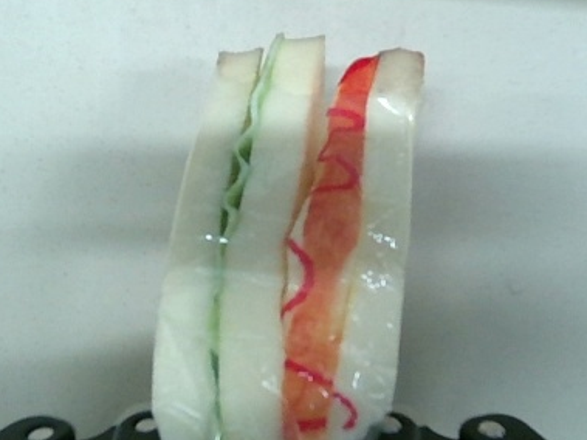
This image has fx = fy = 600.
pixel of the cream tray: no cream tray in view
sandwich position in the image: [288, 315]
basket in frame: no
